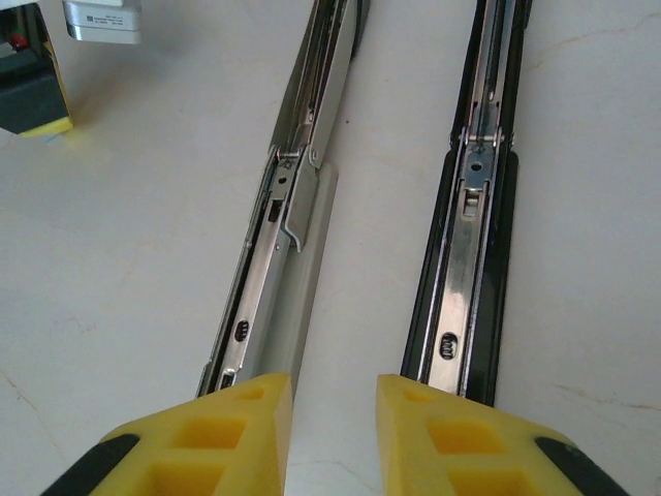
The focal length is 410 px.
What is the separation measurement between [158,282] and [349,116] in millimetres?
142

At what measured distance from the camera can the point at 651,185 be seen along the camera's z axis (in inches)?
6.33

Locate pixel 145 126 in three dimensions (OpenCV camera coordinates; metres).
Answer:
(-0.128, -0.085, 0.282)

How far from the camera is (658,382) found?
0.454 ft

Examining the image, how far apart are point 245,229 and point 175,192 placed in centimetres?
6.2

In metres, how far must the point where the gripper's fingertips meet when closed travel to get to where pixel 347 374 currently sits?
0.084

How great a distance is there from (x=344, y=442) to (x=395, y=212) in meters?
0.104

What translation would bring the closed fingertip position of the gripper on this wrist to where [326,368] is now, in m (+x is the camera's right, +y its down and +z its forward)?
(-0.002, 0.019, 0.085)

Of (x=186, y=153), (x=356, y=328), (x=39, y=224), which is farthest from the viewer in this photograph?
(x=39, y=224)

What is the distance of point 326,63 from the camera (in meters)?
0.210

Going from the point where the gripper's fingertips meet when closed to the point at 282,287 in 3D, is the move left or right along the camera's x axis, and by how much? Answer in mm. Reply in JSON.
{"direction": "left", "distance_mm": 22}

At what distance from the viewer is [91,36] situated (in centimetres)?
24.6

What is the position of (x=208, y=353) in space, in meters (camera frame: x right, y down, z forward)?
(-0.060, 0.053, 0.201)

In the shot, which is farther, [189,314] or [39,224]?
[39,224]

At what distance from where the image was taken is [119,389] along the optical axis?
0.694 feet

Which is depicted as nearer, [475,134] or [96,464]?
[96,464]

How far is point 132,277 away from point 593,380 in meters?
0.231

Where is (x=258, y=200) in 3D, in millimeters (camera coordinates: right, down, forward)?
(-32, -22, 188)

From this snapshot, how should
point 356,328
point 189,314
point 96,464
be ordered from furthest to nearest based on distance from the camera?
point 189,314
point 356,328
point 96,464

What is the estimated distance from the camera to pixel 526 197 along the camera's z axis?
0.176 metres

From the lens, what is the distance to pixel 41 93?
10.05 inches

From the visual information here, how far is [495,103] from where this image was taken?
6.58 inches

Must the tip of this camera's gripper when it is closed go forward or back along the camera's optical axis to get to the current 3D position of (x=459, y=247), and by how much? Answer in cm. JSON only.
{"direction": "forward", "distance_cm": 5.5}

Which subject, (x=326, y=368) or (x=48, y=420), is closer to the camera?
(x=326, y=368)

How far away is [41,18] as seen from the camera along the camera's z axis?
25.9 cm

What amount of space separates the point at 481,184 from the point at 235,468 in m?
0.133

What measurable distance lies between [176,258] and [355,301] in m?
0.110
